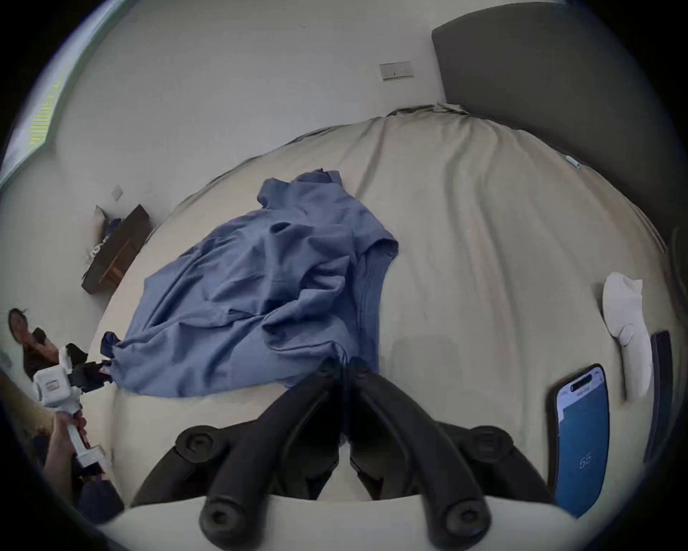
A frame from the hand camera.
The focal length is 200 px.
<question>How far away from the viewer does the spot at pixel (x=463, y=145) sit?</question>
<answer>The spot at pixel (x=463, y=145) sits about 36.2cm away.</answer>
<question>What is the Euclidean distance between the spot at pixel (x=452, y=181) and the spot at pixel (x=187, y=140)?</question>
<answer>They're about 143.3cm apart.</answer>
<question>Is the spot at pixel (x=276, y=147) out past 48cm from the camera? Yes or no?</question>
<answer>yes</answer>
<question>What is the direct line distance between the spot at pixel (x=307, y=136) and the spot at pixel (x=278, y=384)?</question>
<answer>roughly 117.5cm</answer>
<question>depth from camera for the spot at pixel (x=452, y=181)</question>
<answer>It's about 27.3cm away.</answer>
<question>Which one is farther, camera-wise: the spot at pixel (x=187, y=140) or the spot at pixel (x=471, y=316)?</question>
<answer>It would be the spot at pixel (x=187, y=140).</answer>
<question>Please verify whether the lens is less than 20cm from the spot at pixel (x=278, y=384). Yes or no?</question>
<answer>yes</answer>
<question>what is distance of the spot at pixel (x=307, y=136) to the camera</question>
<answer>I'd estimate 94.1cm.</answer>
